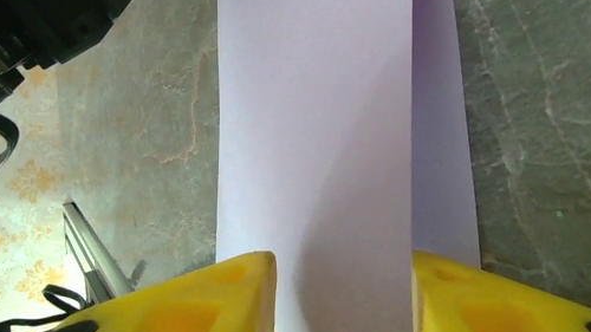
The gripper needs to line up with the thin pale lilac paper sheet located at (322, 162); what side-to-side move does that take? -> 0.2 inches left
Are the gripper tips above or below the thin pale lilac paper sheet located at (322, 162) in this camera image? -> Below
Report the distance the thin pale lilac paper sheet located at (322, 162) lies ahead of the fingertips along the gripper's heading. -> About 1.5 inches
